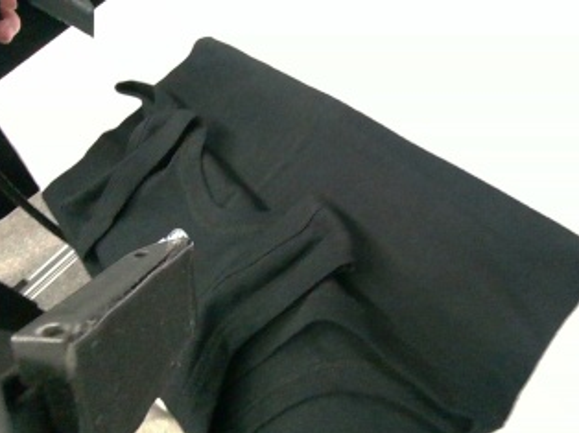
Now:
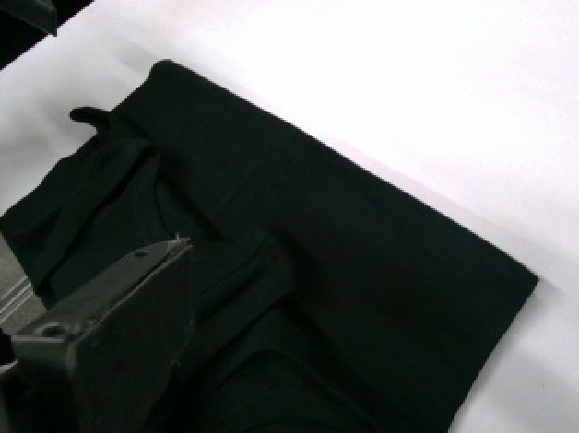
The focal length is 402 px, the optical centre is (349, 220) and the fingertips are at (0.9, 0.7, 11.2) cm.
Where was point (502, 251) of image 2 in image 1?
[568, 230]
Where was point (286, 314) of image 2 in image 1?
[341, 285]
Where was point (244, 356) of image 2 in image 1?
[297, 327]
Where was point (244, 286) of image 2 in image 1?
[297, 256]
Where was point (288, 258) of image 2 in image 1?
[343, 229]
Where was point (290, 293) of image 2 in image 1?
[345, 264]
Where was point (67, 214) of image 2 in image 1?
[113, 184]
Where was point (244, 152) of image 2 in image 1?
[290, 126]
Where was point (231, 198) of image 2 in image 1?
[278, 171]
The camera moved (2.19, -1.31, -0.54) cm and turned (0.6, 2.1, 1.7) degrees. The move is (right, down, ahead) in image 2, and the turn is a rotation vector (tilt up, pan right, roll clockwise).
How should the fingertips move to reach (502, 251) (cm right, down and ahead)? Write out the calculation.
Same point in image 1: (568, 230)
Lens distortion: small
Without the rotation = (568, 230) rotated by (-0.6, -2.1, -1.7) degrees = (550, 228)
Parallax in x = 550 - 502 = 48 px
Pixels from centre = 550 - 349 = 201 px
Depth = (focal length × move right - pixels from centre × move ahead) / parallax = (402 × 2.19 - 201 × (-0.54)) / 48 = (880.38 - (-108.54)) / 48 = 988.92 / 48 = 20.6 cm
Right of the camera = (x - centre x) × depth / focal length = (502 - 349) × 20.6 / 402 = 7.8 cm
Down from the camera = (y - centre y) × depth / focal length = (251 - 220) × 20.6 / 402 = 1.6 cm
Offset = (right, down, depth) - fingertips = (7.8, 1.6, 20.6) - (0.9, 0.7, 11.2) = (6.9, 0.9, 9.4) cm
Would the fingertips close on that exact spot? no
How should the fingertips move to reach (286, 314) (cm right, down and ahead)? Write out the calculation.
Same point in image 1: (341, 285)
Lens distortion: small
Without the rotation = (341, 285) rotated by (-0.6, -2.1, -1.7) degrees = (328, 290)
Parallax in x = 328 - 286 = 42 px
Pixels from centre = 328 - 349 = -21 px
Depth = (focal length × move right - pixels from centre × move ahead) / parallax = (402 × 2.19 - (-21) × (-0.54)) / 42 = (880.38 - 11.34) / 42 = 869.04 / 42 = 20.7 cm
Right of the camera = (x - centre x) × depth / focal length = (286 - 349) × 20.7 / 402 = -3.2 cm
Down from the camera = (y - centre y) × depth / focal length = (314 - 220) × 20.7 / 402 = 4.8 cm
Offset = (right, down, depth) - fingertips = (-3.2, 4.8, 20.7) - (0.9, 0.7, 11.2) = (-4.1, 4.1, 9.5) cm
Would the fingertips close on that exact spot? no
